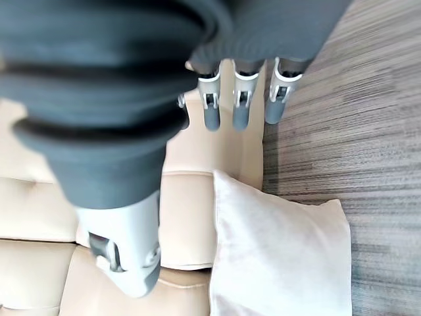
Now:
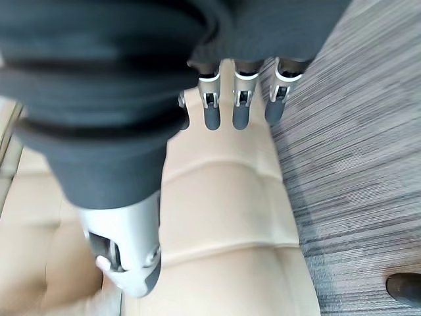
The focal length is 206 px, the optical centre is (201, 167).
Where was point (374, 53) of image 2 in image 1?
[380, 35]
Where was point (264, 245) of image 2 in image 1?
hidden
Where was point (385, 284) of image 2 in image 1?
hidden
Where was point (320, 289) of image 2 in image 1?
hidden
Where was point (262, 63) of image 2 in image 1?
on the gripper
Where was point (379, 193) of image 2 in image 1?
[339, 165]
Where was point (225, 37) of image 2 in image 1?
on the gripper
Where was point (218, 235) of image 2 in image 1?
[189, 161]
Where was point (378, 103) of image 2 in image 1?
[367, 84]
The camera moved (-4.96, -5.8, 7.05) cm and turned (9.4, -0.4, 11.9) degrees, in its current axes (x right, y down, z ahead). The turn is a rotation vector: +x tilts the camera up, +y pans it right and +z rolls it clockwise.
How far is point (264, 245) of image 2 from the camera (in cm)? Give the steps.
In image 1: hidden, so can't triangulate
Depth by eye ≈ 40.3 cm
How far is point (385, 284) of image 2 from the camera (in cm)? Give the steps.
In image 1: hidden, so can't triangulate
Depth by eye ≈ 48.1 cm
